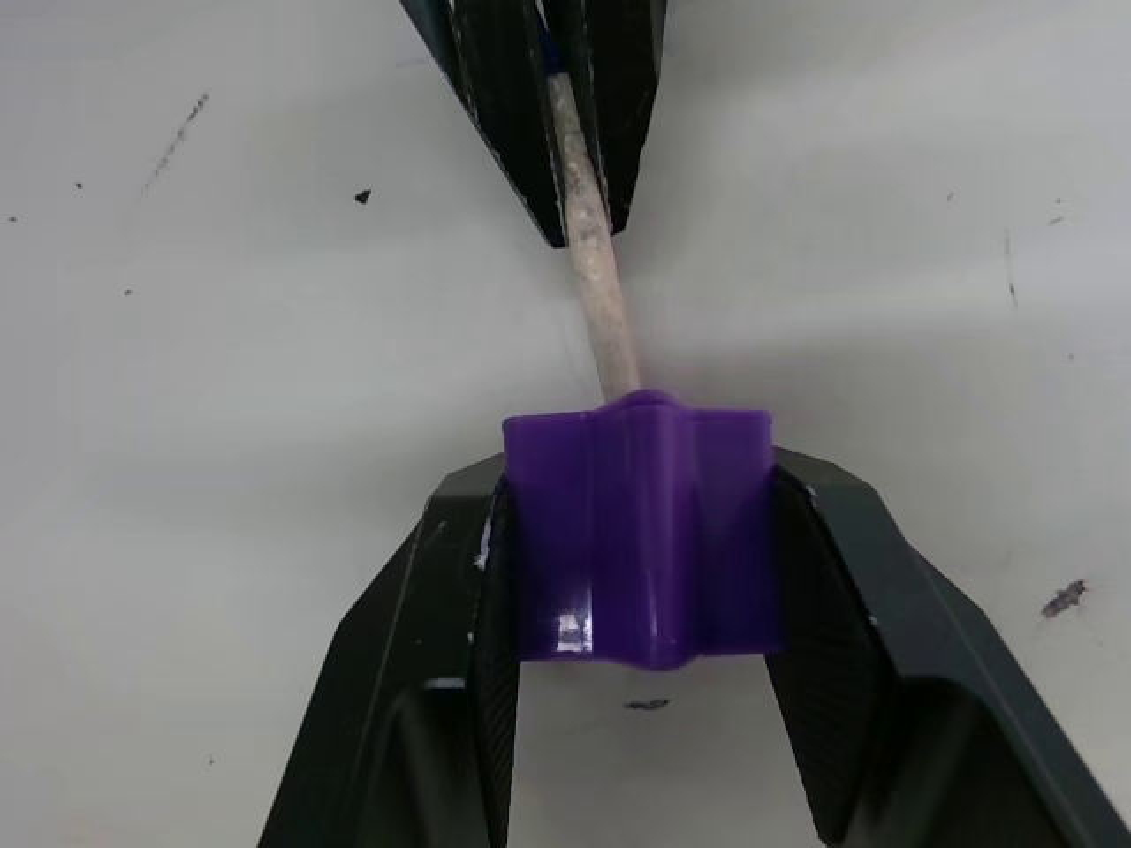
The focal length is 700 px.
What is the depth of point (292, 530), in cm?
10.1
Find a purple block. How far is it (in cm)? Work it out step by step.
Location: (642, 493)
Edges: (635, 393), (651, 666)
Span in the image = √((651 − 635)² + (666 − 393)²) = 273 px
Actual span ≈ 3.0 cm
Depth = focal length × actual span / span in the image = 700 × 3.0 / 273 = 7.7 cm
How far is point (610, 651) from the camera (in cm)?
7.6
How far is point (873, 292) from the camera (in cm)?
10.3
